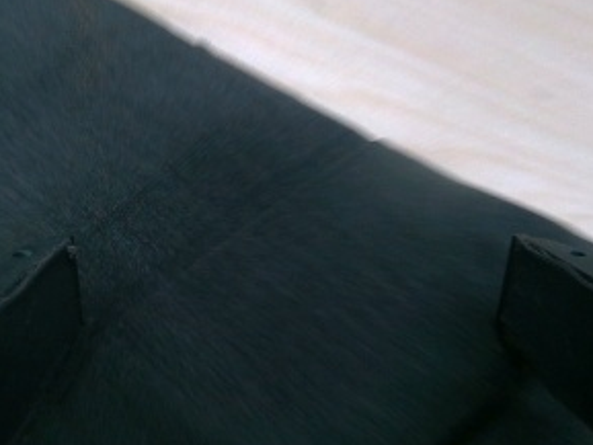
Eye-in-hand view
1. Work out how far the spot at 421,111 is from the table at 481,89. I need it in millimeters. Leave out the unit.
24
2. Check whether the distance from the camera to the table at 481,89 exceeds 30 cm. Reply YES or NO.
NO.
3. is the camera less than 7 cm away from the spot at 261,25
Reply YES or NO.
NO.
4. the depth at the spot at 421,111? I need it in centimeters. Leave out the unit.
15.7
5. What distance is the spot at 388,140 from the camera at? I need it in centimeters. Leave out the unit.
15.0
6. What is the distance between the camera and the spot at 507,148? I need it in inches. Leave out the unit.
6.0
